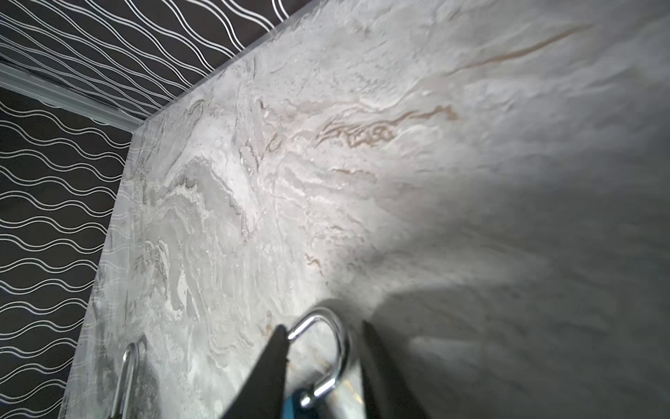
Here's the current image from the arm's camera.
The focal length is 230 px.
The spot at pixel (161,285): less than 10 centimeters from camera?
no

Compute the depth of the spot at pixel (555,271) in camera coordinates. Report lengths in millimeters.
68

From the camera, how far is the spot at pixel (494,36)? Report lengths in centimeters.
9.0

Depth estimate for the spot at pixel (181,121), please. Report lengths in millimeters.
324

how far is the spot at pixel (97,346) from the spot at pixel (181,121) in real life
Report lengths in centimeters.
37.6

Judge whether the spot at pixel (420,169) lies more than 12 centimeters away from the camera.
no

